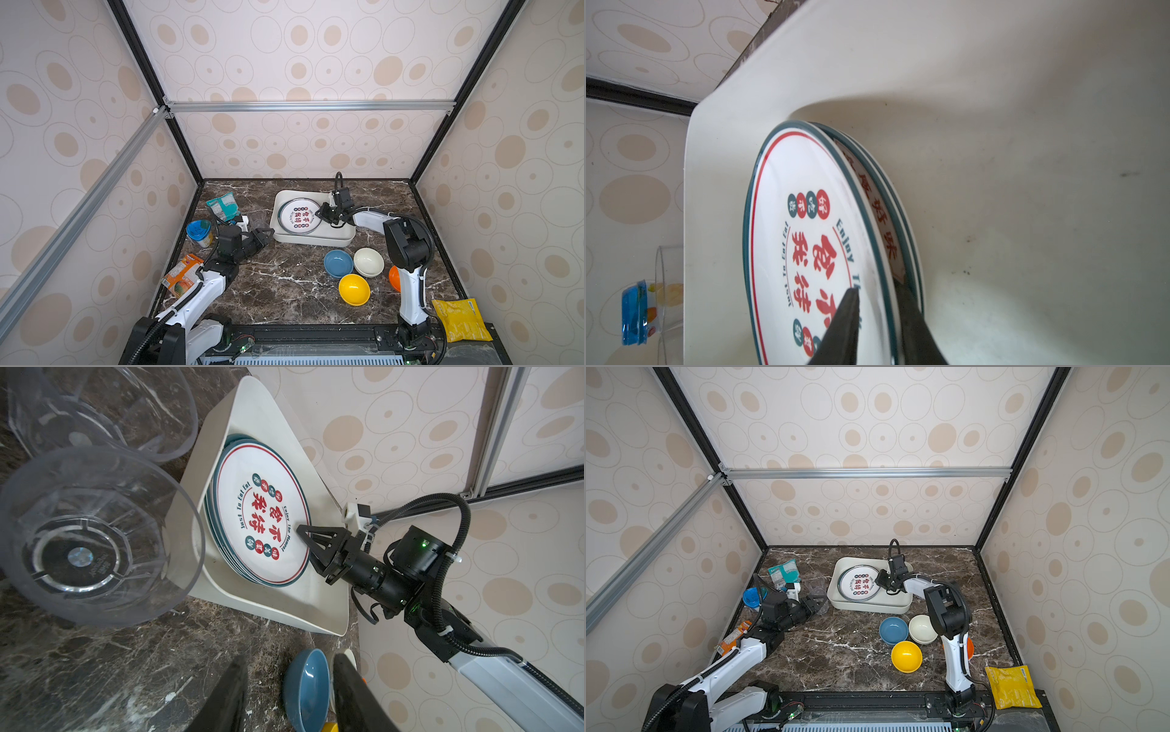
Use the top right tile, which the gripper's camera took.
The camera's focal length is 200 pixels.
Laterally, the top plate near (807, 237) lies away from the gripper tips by 5 cm left.
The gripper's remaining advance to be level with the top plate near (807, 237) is 6 cm.
